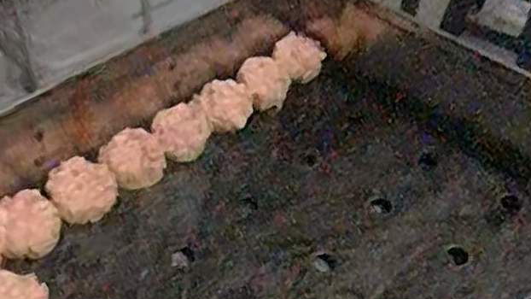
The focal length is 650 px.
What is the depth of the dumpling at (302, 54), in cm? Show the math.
Endpoints: (285, 36), (316, 76)
Real size ≈ 4.3 cm
Apparent size = sqrt((316 - 285)^2 + (76 - 36)^2) = 51 px
Depth = focal length * real size / apparent size = 650 * 4.3 / 51 = 54.8 cm
